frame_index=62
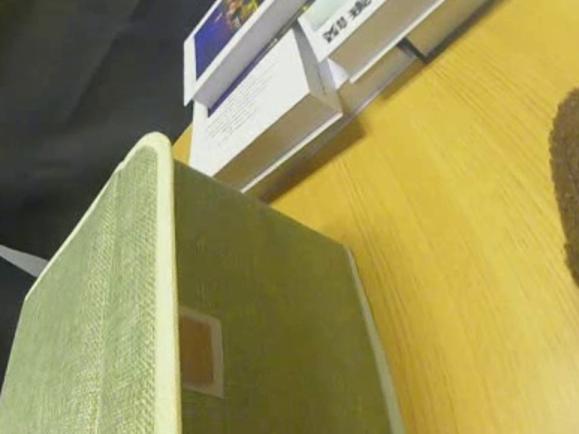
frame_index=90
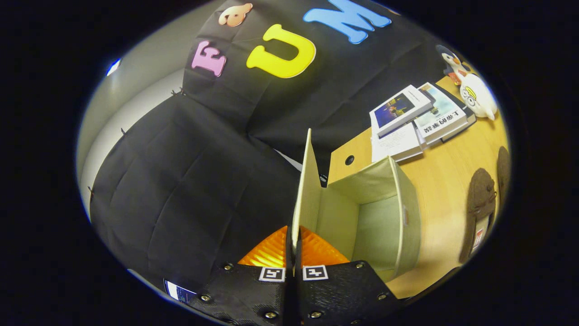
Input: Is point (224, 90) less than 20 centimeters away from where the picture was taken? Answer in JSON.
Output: {"estimate": false}
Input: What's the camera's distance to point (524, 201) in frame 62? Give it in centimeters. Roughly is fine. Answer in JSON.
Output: {"estimate_cm": 27}
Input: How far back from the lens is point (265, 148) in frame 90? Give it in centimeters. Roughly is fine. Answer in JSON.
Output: {"estimate_cm": 85}
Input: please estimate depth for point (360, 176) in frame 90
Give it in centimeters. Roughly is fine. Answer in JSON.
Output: {"estimate_cm": 31}
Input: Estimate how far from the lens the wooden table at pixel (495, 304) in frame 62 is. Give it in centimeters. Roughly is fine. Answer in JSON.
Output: {"estimate_cm": 26}
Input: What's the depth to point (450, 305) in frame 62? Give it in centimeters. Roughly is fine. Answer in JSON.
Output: {"estimate_cm": 28}
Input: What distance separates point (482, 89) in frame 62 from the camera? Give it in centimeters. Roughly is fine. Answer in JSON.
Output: {"estimate_cm": 33}
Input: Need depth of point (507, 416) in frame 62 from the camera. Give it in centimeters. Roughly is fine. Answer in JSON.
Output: {"estimate_cm": 21}
